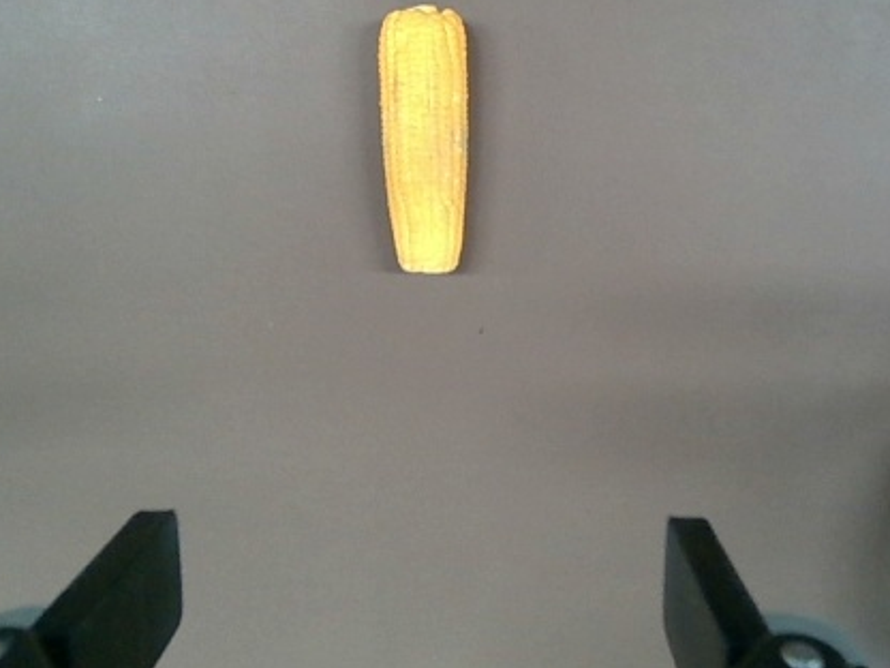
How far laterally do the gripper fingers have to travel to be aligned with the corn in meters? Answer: Left 0.020 m.
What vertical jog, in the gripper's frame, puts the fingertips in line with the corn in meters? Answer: Up 0.103 m.
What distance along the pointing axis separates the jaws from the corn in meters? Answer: 0.318 m.
